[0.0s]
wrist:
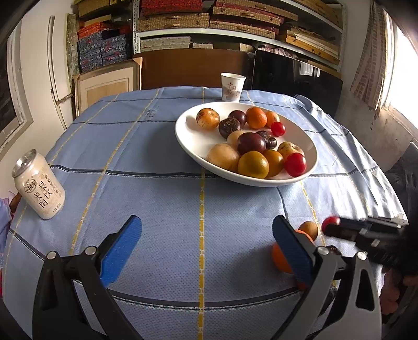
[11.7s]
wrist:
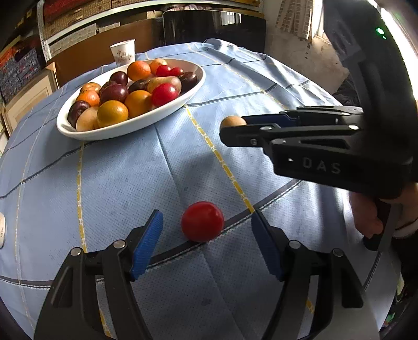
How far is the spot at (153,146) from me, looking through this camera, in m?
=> 0.170 m.
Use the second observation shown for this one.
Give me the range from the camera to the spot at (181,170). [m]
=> 0.154 m.
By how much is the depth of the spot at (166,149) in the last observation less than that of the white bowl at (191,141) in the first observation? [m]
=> 0.093 m.
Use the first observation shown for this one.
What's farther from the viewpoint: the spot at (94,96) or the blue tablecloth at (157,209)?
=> The spot at (94,96).
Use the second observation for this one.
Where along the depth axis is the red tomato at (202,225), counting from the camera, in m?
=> 0.100 m.
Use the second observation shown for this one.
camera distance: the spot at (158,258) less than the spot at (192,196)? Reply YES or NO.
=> YES.
